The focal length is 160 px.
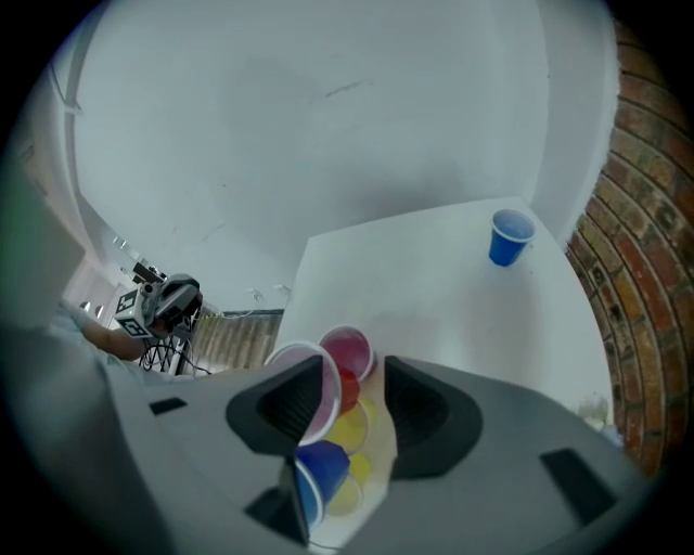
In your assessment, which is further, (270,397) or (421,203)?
(421,203)

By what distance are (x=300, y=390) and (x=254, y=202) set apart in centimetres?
62.4

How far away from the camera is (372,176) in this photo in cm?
40.8

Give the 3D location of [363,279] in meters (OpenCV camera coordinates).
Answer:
(0.018, 0.006, 0.325)

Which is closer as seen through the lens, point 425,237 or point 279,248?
point 425,237

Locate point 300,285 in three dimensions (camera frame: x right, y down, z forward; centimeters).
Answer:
(-13.1, 2.3, 38.6)

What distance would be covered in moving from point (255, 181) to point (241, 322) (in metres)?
1.647

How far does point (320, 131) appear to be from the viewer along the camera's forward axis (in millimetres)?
322

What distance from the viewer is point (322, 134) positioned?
329 millimetres

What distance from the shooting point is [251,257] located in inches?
29.30

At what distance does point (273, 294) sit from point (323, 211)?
29.90 inches

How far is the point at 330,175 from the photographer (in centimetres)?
41.6

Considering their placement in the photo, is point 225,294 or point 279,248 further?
point 225,294

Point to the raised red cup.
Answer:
[331,396]

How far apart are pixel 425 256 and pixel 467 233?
0.346 ft

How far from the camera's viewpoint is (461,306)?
0.226m

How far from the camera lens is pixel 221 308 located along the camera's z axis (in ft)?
4.820

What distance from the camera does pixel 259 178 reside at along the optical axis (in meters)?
0.428
